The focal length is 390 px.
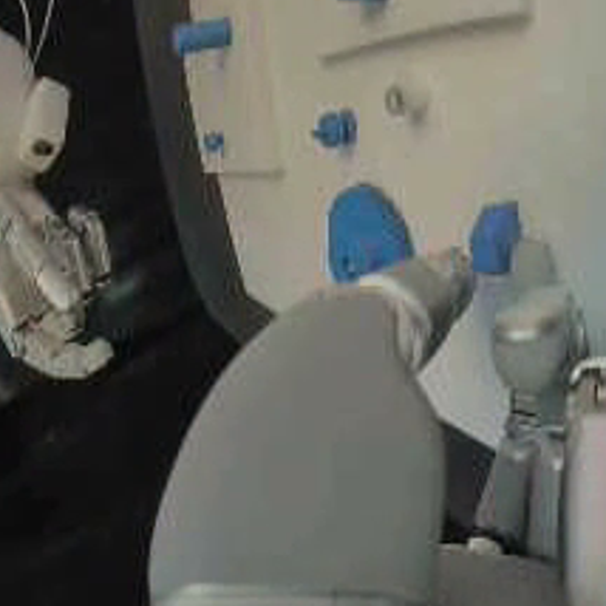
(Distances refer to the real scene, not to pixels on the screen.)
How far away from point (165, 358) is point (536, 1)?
1.288 meters

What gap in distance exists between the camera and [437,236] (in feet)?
0.559

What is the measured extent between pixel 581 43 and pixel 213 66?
0.904 feet

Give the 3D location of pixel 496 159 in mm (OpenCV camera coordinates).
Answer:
(71, -46, 130)

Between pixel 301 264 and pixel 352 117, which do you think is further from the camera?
pixel 301 264

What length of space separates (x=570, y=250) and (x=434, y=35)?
0.288ft

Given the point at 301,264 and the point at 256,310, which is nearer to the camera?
the point at 301,264

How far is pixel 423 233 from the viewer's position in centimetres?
17.7

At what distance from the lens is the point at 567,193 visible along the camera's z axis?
0.109 m

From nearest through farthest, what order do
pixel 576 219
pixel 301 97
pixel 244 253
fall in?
pixel 576 219, pixel 301 97, pixel 244 253

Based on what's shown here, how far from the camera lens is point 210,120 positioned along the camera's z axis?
330 mm

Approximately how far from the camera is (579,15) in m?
0.085

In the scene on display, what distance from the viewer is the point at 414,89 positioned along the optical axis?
153mm

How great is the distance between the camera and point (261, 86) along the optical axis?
24.8 centimetres

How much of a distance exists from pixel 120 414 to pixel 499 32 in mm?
1246

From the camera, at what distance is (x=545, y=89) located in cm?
10.4

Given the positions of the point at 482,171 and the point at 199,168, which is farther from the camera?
the point at 199,168

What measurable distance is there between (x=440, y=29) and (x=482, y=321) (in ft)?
0.344

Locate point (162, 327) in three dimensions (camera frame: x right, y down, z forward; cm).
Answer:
(-48.6, 5.9, 133.6)

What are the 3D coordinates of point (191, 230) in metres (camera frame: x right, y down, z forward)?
(-0.174, -0.086, 0.598)

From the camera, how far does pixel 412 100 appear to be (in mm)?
157

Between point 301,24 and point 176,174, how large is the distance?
0.414m

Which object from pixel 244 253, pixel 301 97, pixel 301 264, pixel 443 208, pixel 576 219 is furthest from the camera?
pixel 244 253
